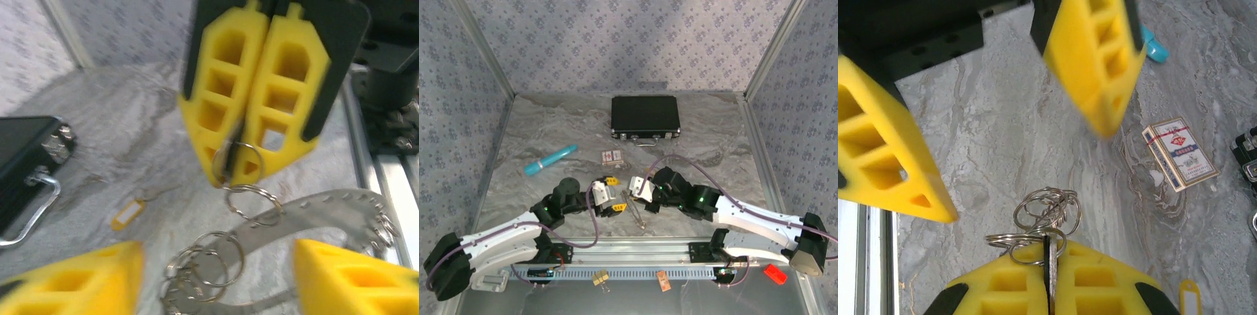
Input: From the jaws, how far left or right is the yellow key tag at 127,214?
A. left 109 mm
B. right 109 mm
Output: A. left 109 mm
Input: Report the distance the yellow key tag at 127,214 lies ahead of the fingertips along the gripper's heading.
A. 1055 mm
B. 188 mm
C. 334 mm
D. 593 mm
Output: B. 188 mm
